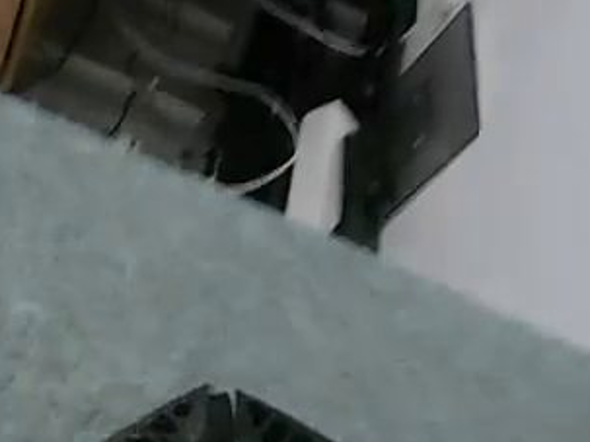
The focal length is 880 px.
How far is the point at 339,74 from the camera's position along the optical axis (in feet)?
3.897

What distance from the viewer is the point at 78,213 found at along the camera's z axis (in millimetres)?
410

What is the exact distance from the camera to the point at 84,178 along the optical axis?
1.379 feet

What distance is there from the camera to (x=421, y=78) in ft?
3.526

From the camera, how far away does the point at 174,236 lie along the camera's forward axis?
42.2 centimetres

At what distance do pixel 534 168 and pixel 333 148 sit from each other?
30.3 cm

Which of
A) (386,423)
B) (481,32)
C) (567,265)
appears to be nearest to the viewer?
(386,423)

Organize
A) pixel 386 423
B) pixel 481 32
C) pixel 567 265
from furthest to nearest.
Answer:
pixel 481 32
pixel 567 265
pixel 386 423

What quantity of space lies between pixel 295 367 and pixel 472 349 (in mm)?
101

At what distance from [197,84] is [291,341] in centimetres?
89.0

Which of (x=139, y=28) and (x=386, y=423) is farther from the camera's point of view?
(x=139, y=28)

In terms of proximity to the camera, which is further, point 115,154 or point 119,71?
point 119,71

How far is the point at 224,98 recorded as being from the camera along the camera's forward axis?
48.90 inches

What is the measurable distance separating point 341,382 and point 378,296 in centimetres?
5.4

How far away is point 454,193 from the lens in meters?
0.937

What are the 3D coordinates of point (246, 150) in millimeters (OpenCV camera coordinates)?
(-65, -94, 1186)

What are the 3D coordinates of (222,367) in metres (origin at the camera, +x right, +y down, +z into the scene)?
(-0.033, 0.066, 0.397)

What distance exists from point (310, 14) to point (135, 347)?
94.9cm

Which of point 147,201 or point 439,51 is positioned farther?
point 439,51

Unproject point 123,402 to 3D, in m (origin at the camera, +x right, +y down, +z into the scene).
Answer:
(-0.073, 0.077, 0.372)

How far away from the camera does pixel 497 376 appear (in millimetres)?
451

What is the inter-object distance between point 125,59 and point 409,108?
419 millimetres

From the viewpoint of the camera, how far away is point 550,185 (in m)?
0.794
